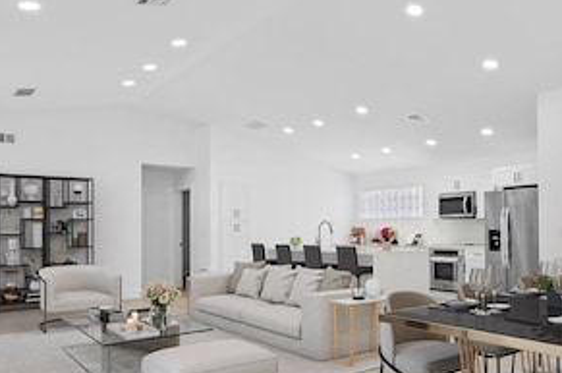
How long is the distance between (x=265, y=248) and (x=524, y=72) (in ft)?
18.8

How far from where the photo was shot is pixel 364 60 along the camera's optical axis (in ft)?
20.8

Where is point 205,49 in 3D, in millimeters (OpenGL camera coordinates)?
(-789, 1519, -6493)

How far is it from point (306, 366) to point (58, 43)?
12.2 feet

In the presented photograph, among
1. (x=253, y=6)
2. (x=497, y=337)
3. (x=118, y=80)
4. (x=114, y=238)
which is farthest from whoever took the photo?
(x=114, y=238)

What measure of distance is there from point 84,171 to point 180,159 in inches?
65.9

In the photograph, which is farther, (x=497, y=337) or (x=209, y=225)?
(x=209, y=225)

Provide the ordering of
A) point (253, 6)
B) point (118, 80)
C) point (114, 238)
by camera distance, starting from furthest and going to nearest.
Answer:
point (114, 238) > point (118, 80) > point (253, 6)

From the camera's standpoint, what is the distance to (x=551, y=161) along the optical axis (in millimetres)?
5791

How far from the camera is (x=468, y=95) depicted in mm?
6658

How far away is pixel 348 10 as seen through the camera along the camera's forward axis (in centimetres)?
517

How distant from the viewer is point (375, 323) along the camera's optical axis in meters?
5.13

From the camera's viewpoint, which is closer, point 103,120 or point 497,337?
point 497,337

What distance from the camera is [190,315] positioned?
717 cm

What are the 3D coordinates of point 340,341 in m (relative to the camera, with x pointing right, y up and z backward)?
(0.57, -1.44, -5.01)

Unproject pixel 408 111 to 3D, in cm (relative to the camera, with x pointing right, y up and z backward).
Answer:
(183, 105, -766)

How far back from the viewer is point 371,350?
5164 mm

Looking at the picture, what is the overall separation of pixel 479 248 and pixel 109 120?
253 inches

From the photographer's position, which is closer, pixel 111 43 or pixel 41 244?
pixel 111 43

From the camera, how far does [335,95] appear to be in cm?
770

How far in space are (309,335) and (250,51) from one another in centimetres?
340

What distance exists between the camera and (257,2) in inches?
198

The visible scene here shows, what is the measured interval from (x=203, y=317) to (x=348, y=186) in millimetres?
5643
